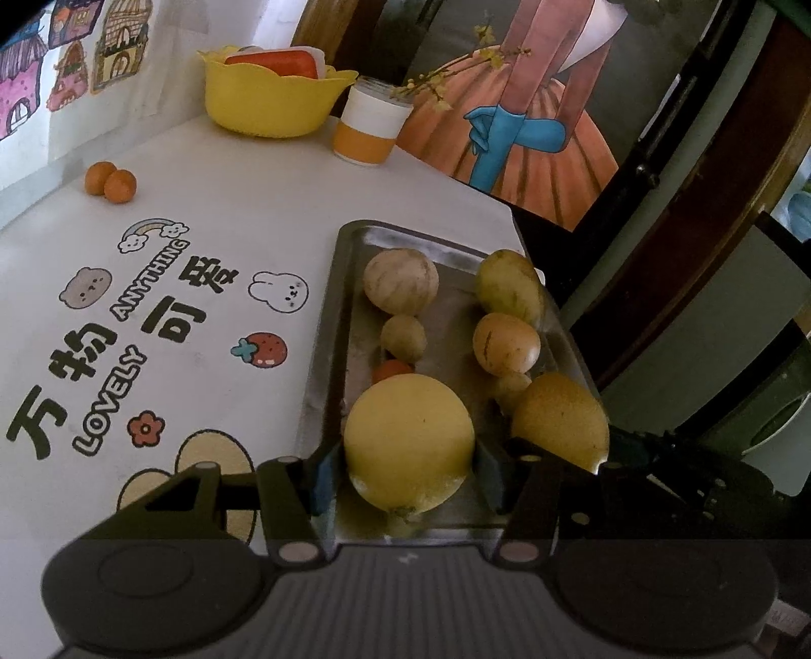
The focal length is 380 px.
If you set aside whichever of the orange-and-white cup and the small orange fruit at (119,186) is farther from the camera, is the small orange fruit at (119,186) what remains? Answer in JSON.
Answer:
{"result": "yes"}
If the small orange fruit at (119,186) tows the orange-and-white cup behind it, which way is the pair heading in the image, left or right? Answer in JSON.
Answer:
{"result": "left"}
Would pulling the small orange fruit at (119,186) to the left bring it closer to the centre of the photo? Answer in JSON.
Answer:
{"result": "no"}
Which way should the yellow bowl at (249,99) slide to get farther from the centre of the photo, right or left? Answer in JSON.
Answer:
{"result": "left"}
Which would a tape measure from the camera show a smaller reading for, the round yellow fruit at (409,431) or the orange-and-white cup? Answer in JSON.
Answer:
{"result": "the round yellow fruit"}
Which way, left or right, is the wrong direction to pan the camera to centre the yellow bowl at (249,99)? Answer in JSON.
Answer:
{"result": "right"}
